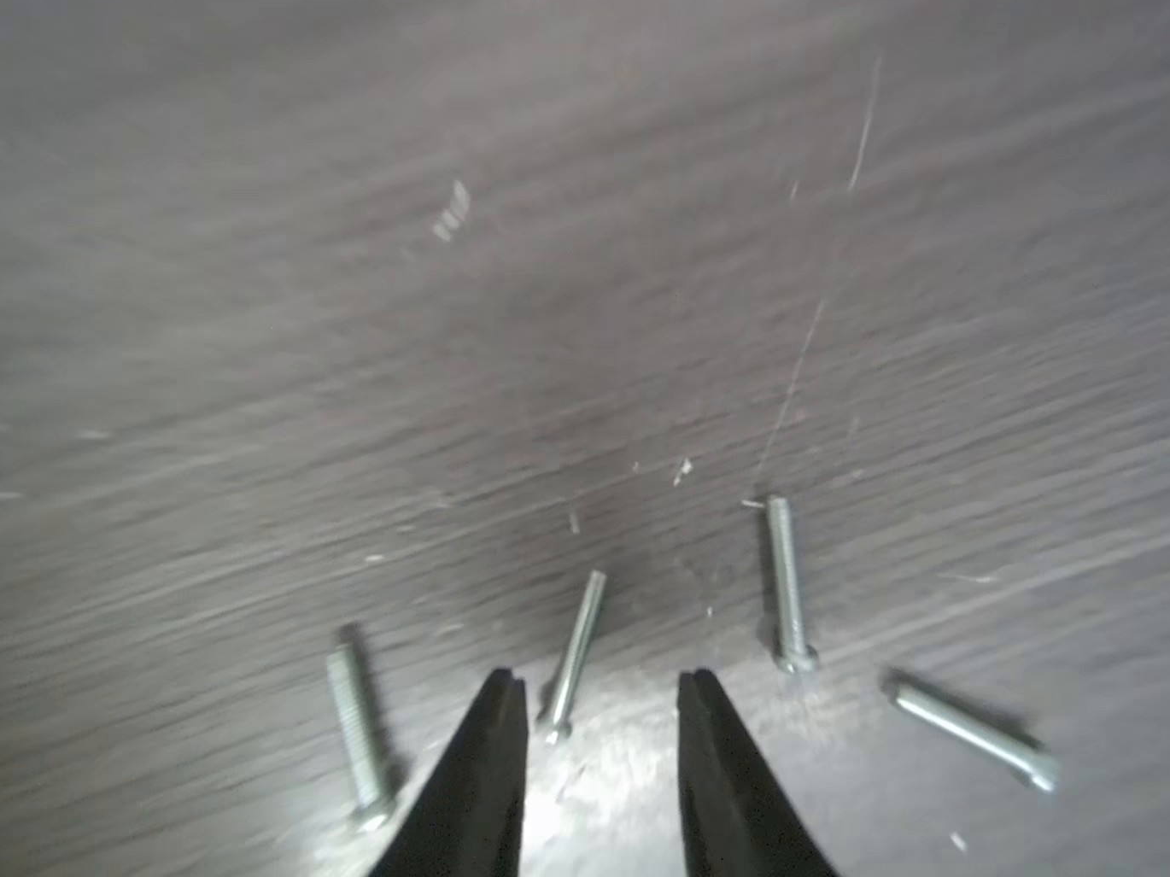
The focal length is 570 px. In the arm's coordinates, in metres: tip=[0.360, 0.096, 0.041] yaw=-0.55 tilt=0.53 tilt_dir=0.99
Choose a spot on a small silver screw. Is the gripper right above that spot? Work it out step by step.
Small silver screw: pixel (558, 715)
Spot straight below the gripper: (622, 627)
Error right in the image ≈ -0.014 m
Error up in the image ≈ -0.018 m
Image right, in the arm's axes = (cos(yaw), sin(yaw)) = (cos(-0.55), sin(-0.55)) = (0.853, -0.523)
Image up, in the arm's axes = (-sin(yaw), cos(yaw)) = (0.523, 0.853)
Move = error right · image right + error up · image up = -0.014 · (0.853, -0.523) + (-0.018) · (0.523, 0.853) = (-0.021, -0.008) m
New position = tip + move = (0.360, 0.096) + (-0.021, -0.008) = (0.339, 0.088) m
Distance to move = √((-0.021)² + (-0.008)²) = 0.022 m
Lined up (within 0.02 m)? 0.022 ≥ 0.02, so no
